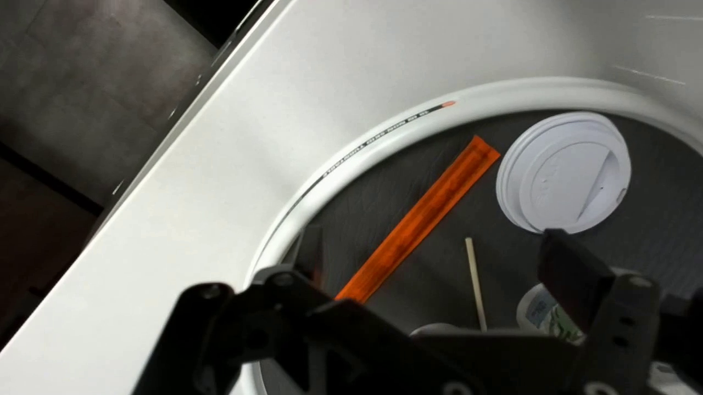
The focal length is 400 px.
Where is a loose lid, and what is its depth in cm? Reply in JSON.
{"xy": [563, 169], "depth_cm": 27.0}
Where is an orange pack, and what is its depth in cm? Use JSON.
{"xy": [420, 223], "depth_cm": 29.1}
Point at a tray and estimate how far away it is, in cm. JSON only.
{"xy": [374, 214], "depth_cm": 28.8}
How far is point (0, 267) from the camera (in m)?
1.322
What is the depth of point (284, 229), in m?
0.284
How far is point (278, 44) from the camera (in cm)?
25.0
